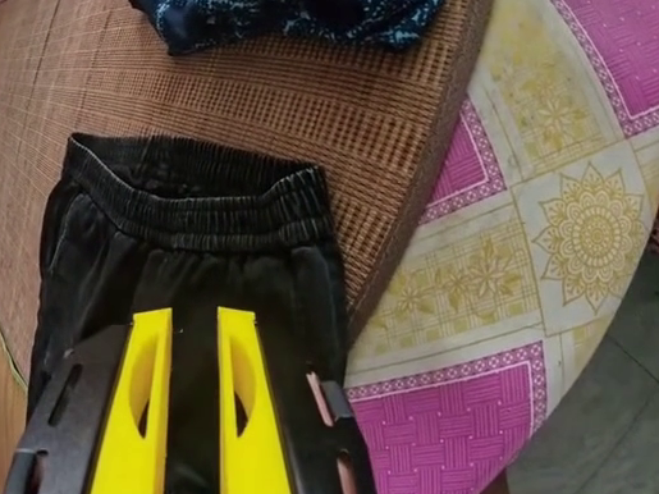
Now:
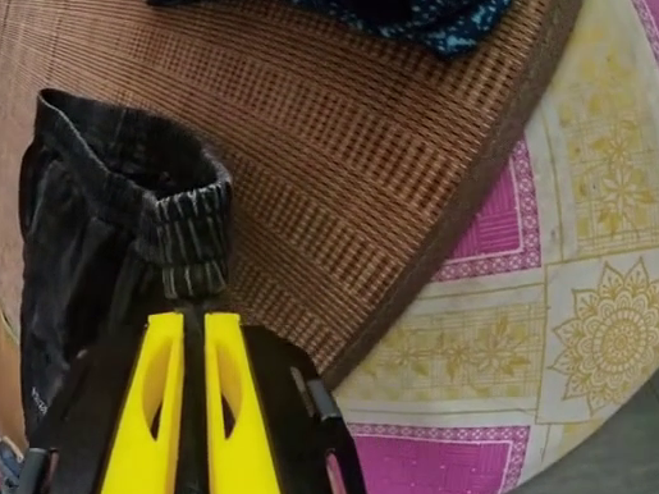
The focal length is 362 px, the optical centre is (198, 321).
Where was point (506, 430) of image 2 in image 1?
[520, 351]
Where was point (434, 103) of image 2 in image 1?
[396, 88]
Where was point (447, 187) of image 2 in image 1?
[417, 146]
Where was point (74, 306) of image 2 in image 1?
[91, 325]
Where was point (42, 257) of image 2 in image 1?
[60, 290]
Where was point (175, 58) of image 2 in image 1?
[192, 94]
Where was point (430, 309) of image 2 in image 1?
[423, 249]
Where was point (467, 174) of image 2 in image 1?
[431, 133]
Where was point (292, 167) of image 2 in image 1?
[292, 159]
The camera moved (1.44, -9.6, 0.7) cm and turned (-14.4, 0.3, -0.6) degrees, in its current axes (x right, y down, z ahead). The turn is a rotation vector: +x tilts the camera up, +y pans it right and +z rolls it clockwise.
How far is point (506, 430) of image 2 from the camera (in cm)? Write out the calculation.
Same point in image 1: (520, 351)
Lens distortion: too large to triangulate
Depth ≈ 17.9 cm
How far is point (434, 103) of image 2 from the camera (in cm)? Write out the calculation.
Same point in image 1: (396, 88)
Lens distortion: too large to triangulate
Depth ≈ 16.1 cm
